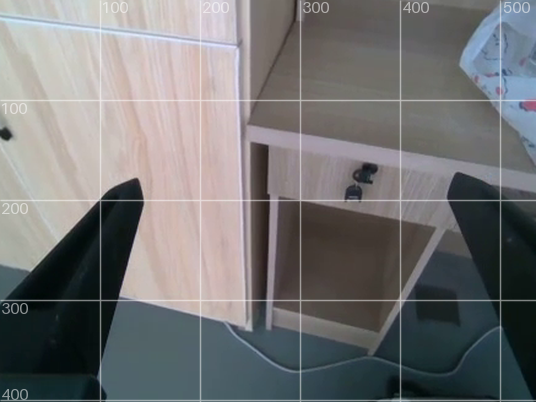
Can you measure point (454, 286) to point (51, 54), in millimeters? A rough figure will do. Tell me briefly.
Straight-line distance, point (454, 286) to point (51, 54): 1114 mm.

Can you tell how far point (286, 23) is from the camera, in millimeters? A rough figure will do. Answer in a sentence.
The distance between the lens and point (286, 23) is 687 mm.

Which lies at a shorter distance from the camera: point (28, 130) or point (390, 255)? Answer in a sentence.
Between point (390, 255) and point (28, 130), the nearer to the camera turns out to be point (28, 130).

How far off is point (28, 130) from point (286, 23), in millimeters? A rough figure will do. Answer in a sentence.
In the real scene, point (286, 23) and point (28, 130) are separated by 461 mm, point to point.

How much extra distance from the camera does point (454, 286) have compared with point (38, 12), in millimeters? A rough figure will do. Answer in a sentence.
Behind point (38, 12), at a greater camera distance, sits point (454, 286), by 660 mm.

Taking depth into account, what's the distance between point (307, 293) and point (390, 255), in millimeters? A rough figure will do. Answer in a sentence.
The real-world distance between point (307, 293) and point (390, 255) is approximately 225 mm.

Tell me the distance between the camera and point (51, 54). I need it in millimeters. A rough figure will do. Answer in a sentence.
Point (51, 54) has a depth from the camera of 530 mm.

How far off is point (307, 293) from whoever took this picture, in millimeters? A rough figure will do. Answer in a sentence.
The camera sees point (307, 293) at a depth of 1013 mm.

